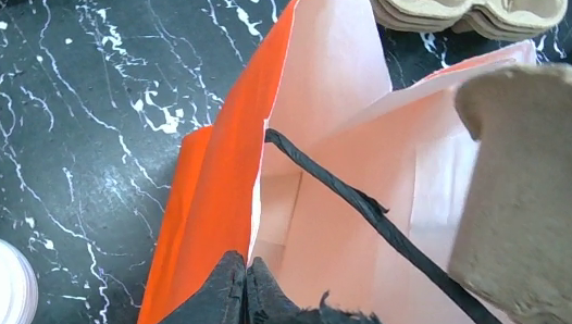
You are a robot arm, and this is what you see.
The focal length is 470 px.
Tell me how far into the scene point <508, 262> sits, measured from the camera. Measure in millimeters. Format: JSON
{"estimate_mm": 104}
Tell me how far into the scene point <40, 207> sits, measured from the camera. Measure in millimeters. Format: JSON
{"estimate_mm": 343}
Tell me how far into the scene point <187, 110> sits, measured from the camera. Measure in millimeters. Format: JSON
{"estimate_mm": 401}
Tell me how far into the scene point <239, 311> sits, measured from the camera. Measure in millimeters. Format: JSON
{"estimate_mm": 94}
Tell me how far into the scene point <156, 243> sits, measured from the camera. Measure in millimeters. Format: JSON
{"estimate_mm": 371}
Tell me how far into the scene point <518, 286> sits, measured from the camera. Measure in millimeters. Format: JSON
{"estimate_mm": 103}
